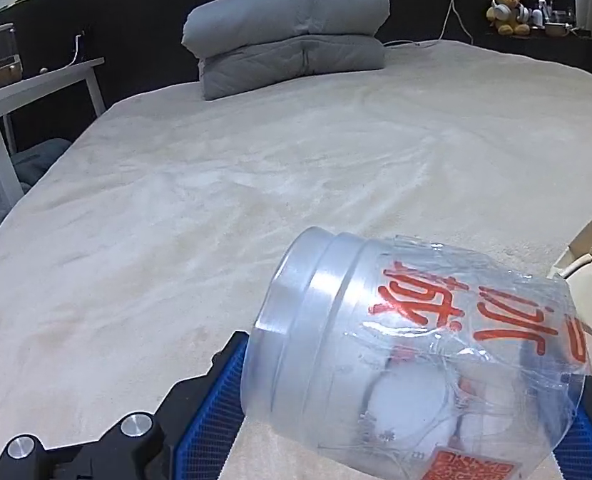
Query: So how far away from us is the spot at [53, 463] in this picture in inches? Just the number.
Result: 2.8
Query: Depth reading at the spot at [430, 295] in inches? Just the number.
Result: 3.5
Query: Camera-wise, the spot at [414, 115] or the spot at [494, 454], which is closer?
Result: spot at [494, 454]
